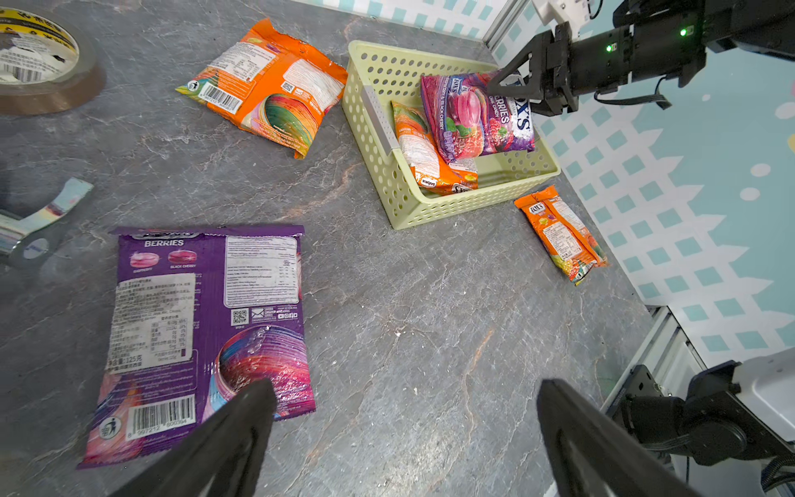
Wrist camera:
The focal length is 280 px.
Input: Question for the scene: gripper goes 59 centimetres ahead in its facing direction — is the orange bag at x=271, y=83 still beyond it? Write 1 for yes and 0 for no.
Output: 0
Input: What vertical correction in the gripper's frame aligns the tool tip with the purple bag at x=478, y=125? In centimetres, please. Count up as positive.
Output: 4.9
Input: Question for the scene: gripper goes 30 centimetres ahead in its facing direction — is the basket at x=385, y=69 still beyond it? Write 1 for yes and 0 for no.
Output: 1
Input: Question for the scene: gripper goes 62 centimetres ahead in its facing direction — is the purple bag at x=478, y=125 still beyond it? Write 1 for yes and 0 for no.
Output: 0
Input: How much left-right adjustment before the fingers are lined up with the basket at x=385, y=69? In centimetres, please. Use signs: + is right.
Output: -2.1
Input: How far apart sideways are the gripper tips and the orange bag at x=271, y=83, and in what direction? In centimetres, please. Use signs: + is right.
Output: -14.6
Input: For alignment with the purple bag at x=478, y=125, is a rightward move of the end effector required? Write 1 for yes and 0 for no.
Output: 1
